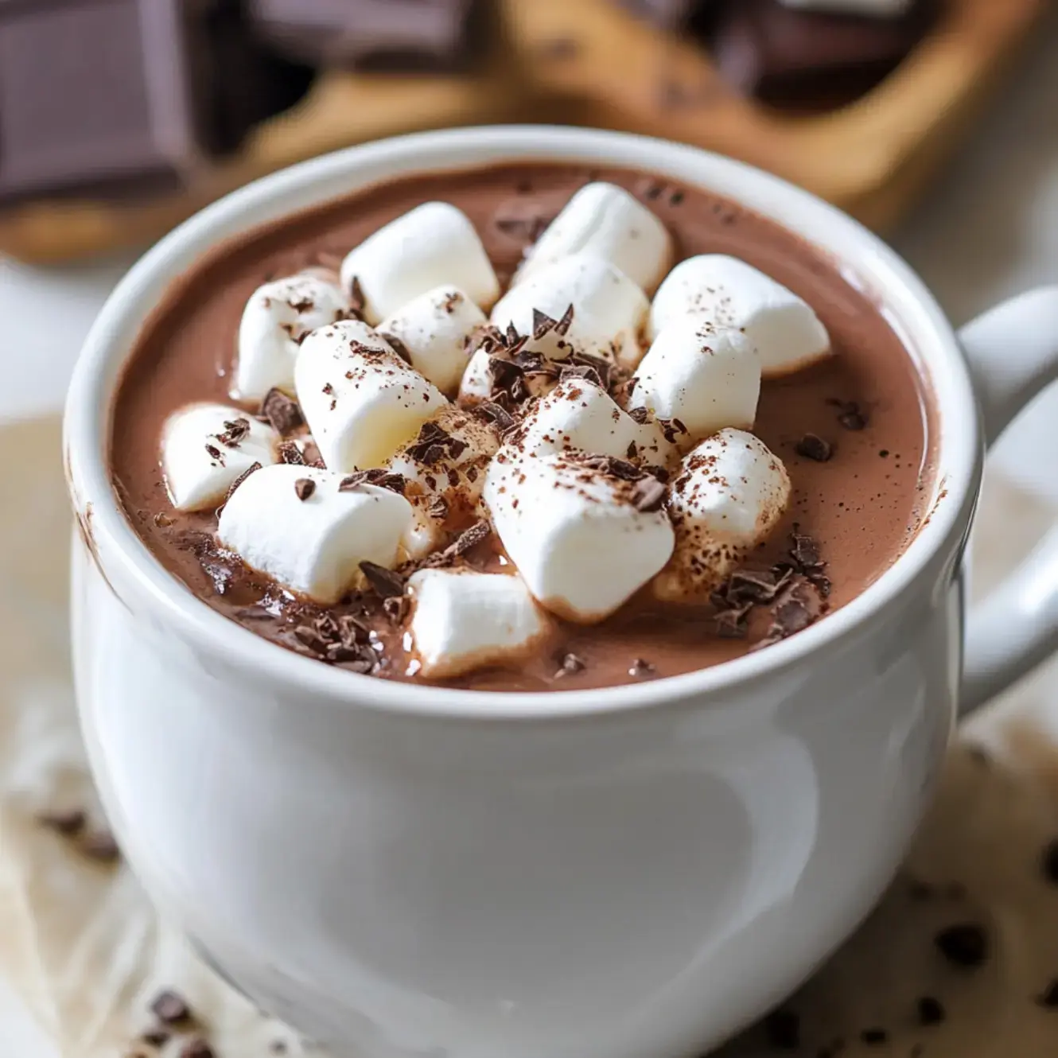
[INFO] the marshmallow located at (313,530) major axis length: 0.7 inches
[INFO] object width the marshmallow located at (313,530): 0.5 inches
